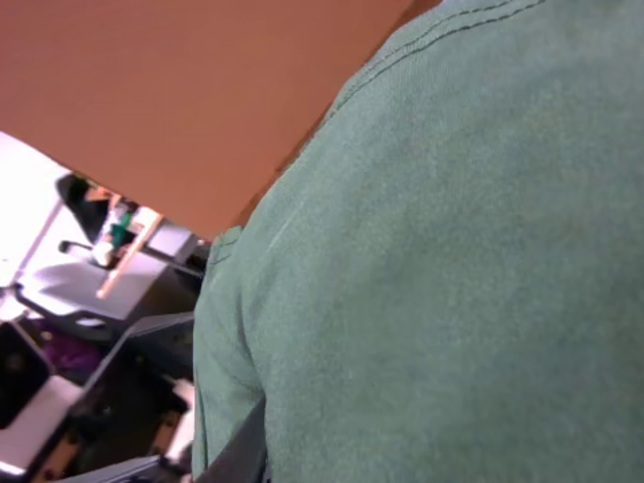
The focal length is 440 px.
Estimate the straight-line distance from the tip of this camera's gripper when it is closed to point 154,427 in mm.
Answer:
229

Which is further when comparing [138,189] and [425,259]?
[138,189]

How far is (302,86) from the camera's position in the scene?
0.687m

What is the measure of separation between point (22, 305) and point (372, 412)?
2.770 m

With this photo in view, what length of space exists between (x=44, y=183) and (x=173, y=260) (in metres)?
0.685

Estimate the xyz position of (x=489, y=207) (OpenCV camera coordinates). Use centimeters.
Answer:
(2.6, -0.5, 6.7)

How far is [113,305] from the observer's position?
7.758 feet

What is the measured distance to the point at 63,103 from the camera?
65.4 centimetres

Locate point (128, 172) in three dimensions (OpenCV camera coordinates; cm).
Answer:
(-31.7, -11.3, 73.1)

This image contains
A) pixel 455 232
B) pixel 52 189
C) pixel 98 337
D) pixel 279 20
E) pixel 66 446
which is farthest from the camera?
pixel 98 337

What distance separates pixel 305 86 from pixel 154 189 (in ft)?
1.011

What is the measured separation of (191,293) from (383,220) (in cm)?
253.6

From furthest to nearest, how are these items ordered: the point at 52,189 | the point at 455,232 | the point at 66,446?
the point at 52,189 > the point at 66,446 > the point at 455,232

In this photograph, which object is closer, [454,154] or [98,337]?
[454,154]

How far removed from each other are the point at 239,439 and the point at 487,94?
0.070 meters

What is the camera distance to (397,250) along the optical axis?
0.072 m

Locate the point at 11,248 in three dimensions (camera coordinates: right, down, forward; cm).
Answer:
(-151.6, 3.6, 220.4)

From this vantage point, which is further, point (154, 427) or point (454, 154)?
point (154, 427)

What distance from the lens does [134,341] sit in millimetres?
278

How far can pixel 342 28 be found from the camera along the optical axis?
64.4 centimetres

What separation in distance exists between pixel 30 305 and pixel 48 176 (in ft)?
2.288

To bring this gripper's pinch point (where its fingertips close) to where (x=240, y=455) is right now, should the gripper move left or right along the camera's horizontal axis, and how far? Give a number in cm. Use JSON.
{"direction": "left", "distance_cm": 1.7}

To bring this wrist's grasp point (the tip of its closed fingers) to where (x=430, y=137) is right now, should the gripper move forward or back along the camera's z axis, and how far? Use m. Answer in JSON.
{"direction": "back", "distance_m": 0.018}

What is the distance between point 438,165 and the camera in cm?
7.4

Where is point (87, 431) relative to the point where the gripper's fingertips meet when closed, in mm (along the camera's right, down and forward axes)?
(-134, 70, 150)

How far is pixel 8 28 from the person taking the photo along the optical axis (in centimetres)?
58.8

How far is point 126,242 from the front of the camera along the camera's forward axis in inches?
76.00
